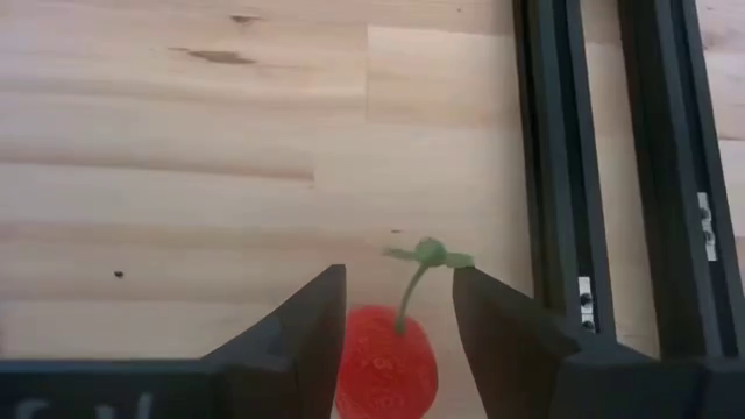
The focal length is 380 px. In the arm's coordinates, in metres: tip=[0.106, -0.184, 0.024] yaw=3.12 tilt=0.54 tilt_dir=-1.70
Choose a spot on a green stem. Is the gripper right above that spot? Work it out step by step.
Green stem: at (423, 267)
Where the gripper would land: (387, 276)
Gap right in the picture ≈ 0.015 m
Gap up in the picture ≈ 0.004 m
Picture right, in the arm's axes = (cos(yaw), sin(yaw)) = (cos(3.12), sin(3.12)) = (-1.000, 0.022)
Picture up, in the arm's axes = (-sin(yaw), cos(yaw)) = (-0.022, -1.000)
Move = gap right · picture right + gap up · picture up = 0.015 · (-1.000, 0.022) + 0.004 · (-0.022, -1.000) = (-0.015, -0.004) m
Goal = tip + move = (0.106, -0.184) + (-0.015, -0.004) = (0.091, -0.188) m
Length of the move = √((-0.015)² + (-0.004)²) = 0.016 m
Lined up (within 0.02 m)? 0.016 < 0.02, so yes
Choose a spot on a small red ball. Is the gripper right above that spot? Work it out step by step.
Small red ball: at (387, 388)
Where the gripper would land: (387, 276)
Gap right in the picture ≈ -0.002 m
Gap up in the picture ≈ -0.037 m
Picture right, in the arm's axes = (cos(yaw), sin(yaw)) = (cos(3.12), sin(3.12)) = (-1.000, 0.022)
Picture up, in the arm's axes = (-sin(yaw), cos(yaw)) = (-0.022, -1.000)
Move = gap right · picture right + gap up · picture up = -0.002 · (-1.000, 0.022) + (-0.037) · (-0.022, -1.000) = (0.003, 0.037) m
Goal = tip + move = (0.106, -0.184) + (0.003, 0.037) = (0.109, -0.147) m
Length of the move = √(0.003² + 0.037²) = 0.037 m
Lined up (within 0.02 m)? 0.037 ≥ 0.02, so no
